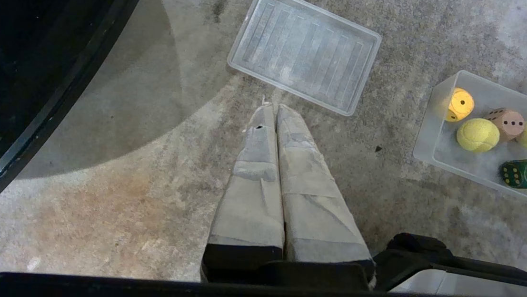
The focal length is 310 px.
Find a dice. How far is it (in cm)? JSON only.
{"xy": [508, 119], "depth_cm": 58.5}
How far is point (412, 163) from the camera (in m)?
0.619
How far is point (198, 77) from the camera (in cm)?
61.1
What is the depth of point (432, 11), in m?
0.653
